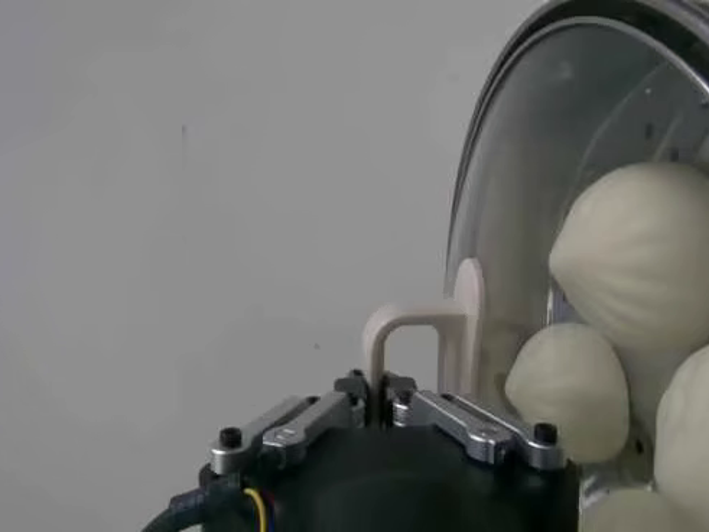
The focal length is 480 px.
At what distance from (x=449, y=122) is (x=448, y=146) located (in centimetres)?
2.5

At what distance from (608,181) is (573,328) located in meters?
0.099

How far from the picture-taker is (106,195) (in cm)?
48.5

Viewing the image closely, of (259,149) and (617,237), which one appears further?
(259,149)

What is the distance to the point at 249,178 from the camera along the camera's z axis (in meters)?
0.487

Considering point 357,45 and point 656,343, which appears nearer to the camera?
point 656,343

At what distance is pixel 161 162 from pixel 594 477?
46.1 cm

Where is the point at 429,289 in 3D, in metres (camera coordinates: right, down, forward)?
(0.077, 0.025, 0.492)

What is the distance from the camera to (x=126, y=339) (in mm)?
485

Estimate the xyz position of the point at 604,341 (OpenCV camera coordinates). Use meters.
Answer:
(0.131, 0.040, 0.250)

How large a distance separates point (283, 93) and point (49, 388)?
39.0 centimetres

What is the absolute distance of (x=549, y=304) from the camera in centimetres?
32.9

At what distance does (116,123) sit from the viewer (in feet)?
1.592

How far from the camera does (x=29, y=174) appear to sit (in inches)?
19.04

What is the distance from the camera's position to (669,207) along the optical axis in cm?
17.4

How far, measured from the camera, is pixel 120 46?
486mm

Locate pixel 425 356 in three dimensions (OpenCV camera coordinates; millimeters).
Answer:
(74, 95, 499)

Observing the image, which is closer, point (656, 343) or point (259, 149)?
point (656, 343)

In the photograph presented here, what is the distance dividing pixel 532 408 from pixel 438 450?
0.414 feet

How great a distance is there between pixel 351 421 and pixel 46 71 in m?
0.508

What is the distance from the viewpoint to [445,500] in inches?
5.03
